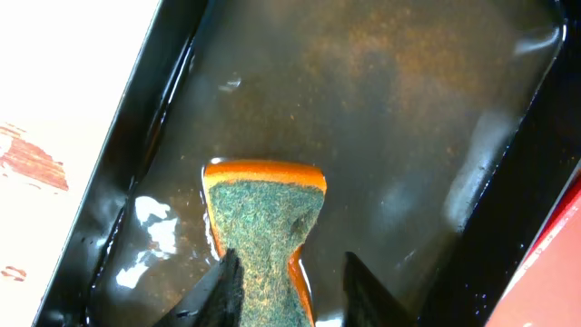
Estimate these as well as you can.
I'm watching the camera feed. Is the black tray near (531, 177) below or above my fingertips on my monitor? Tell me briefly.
In the image, the black tray near (531, 177) is above the fingertips.
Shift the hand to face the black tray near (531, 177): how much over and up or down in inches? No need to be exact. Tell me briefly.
Slide 5 in right and 0 in up.
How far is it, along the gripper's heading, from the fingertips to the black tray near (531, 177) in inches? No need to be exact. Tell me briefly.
Roughly 2 in ahead of the tips.
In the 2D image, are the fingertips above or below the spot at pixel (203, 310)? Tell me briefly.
In the 2D image, the fingertips are above the spot at pixel (203, 310).
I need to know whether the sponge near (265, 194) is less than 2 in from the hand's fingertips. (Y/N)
Y.
